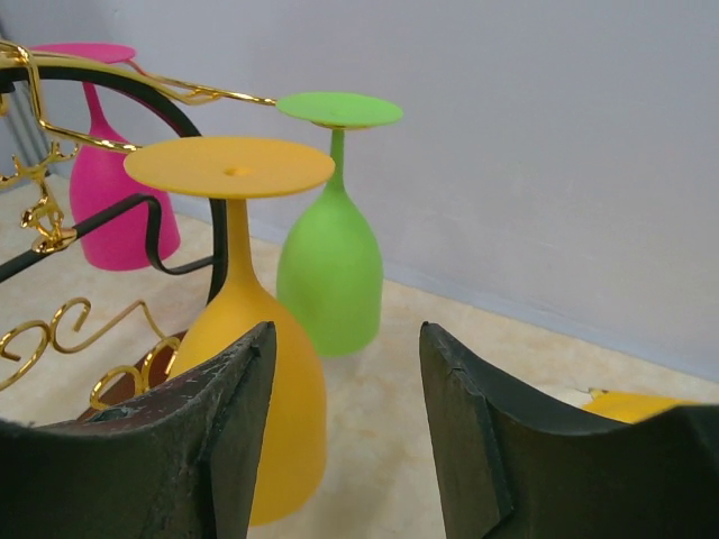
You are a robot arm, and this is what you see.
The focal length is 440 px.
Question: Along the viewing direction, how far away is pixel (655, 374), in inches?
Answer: approximately 17.0 inches

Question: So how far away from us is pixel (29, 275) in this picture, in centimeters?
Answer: approximately 52.4 centimeters

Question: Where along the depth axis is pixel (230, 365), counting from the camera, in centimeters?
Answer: approximately 10.3 centimeters

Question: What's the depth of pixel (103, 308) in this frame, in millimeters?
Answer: approximately 481 millimeters

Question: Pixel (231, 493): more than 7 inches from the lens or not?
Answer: no

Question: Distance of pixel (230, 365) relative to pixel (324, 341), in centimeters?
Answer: approximately 21.2 centimeters

